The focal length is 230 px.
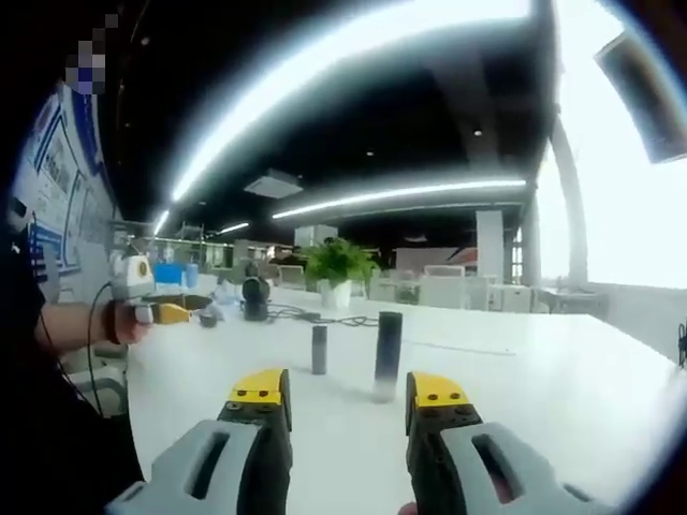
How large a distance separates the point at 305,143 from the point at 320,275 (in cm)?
273.6

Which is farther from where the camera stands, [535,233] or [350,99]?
[535,233]

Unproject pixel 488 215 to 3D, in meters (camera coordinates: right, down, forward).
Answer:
(3.151, -1.156, 4.637)

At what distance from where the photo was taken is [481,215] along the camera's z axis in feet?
15.436

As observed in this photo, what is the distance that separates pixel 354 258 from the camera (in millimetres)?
1012

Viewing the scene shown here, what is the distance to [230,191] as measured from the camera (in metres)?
4.326

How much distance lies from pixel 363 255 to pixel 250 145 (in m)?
3.037

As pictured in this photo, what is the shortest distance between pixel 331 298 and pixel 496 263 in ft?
15.814

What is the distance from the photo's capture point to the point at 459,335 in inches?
23.33

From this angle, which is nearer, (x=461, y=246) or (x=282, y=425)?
(x=282, y=425)

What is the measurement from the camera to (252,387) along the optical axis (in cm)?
8.2

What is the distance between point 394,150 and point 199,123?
2867 millimetres

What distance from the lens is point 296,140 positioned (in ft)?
9.441

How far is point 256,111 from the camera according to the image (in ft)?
6.867

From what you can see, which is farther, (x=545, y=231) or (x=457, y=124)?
(x=545, y=231)

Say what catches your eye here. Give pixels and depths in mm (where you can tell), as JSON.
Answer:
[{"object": "white desk", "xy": [558, 387]}, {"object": "tall dark bottle", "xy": [388, 351], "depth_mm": 269}]

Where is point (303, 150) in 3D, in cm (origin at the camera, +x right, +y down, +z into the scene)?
(-79.8, -175.0, 315.1)

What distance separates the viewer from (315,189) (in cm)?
448.9
